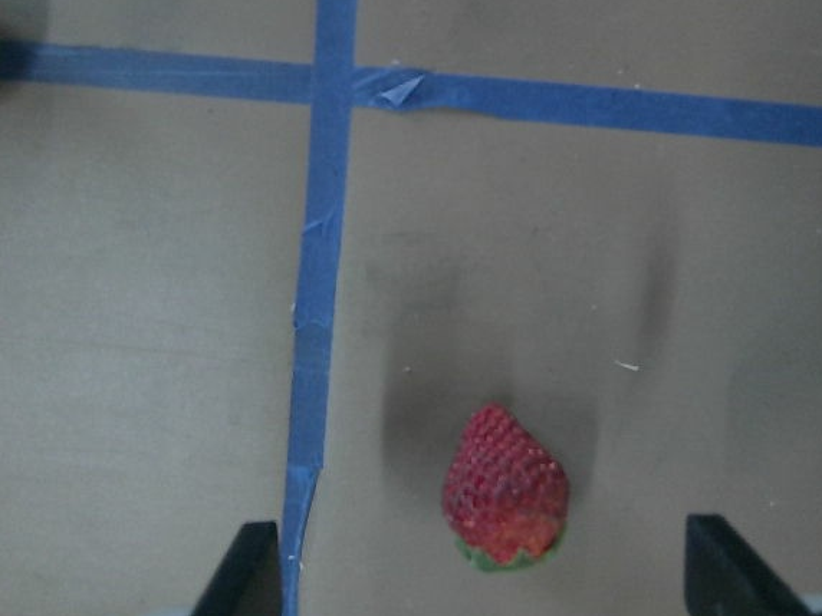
- How wide is the strawberry at x=506, y=488 where the fingers would close on it? Reply in plain English.
- About 3.2 cm, judging by the image.
